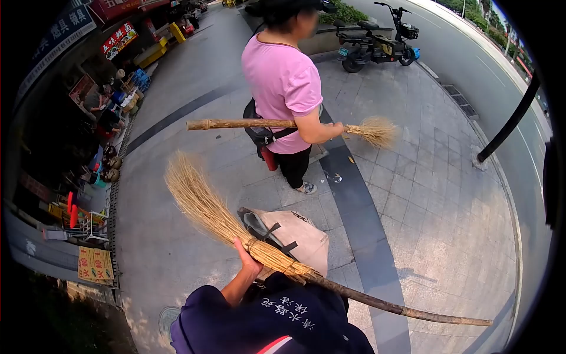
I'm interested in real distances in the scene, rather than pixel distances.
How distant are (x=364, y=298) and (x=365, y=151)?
4.607 ft

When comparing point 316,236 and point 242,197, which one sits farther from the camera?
point 242,197

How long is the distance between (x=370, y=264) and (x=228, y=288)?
1161 mm

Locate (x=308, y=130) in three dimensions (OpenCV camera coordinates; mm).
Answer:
(93, -176, 581)

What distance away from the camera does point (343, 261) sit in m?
1.240

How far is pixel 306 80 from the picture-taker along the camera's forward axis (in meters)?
0.467

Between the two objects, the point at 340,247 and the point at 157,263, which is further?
the point at 157,263

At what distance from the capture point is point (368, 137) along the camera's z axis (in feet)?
3.637

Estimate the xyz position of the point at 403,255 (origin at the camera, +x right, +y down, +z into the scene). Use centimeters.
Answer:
(98.3, 57.8, 112.3)

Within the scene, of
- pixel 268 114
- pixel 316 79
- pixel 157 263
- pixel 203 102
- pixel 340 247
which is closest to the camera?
pixel 316 79

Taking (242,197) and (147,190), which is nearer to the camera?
(242,197)

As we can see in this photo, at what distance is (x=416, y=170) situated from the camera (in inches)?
53.44

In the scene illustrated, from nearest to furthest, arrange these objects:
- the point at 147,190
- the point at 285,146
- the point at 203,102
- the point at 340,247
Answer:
1. the point at 285,146
2. the point at 340,247
3. the point at 147,190
4. the point at 203,102

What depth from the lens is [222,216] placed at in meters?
0.606

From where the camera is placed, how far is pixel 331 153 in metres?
1.555

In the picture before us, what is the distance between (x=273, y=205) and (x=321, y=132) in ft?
3.274

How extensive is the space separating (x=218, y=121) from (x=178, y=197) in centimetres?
41.8

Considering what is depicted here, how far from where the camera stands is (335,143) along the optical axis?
1.576m

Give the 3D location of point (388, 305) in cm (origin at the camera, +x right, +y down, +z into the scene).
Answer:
(29.6, 33.7, 34.7)

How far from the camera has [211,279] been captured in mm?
1351

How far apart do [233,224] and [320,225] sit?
94.0 centimetres

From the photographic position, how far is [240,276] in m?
0.461

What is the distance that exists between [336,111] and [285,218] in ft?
4.952
